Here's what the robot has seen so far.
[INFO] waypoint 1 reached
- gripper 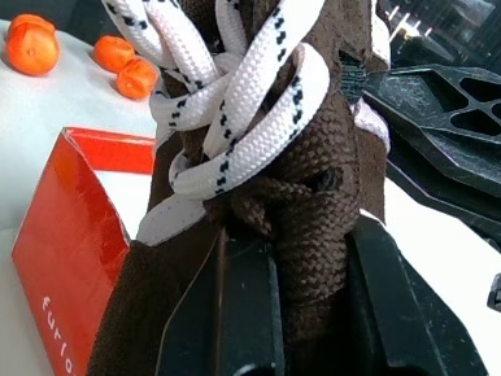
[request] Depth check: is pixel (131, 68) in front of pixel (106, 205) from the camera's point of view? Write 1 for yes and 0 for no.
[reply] 0
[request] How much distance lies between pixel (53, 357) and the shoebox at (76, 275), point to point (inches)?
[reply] It comes to 1.7 in.
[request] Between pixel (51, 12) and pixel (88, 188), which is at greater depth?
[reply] Pixel (51, 12).
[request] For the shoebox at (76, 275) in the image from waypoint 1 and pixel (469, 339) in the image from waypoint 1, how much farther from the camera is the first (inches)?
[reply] The shoebox at (76, 275) in the image from waypoint 1 sits 6.8 in further back.
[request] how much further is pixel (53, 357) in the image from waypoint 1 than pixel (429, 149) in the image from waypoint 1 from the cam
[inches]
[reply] I'd say 5.5 in.
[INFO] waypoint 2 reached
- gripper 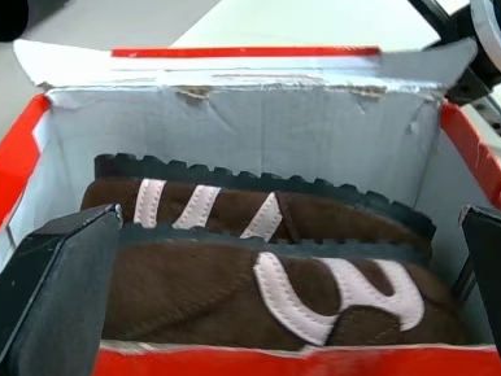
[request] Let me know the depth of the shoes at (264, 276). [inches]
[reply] 7.4 in or so.
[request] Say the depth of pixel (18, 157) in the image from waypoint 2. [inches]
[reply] Around 8.2 in.
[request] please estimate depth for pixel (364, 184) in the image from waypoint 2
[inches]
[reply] 10.3 in.
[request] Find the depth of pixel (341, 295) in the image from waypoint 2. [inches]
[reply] 7.3 in, roughly.
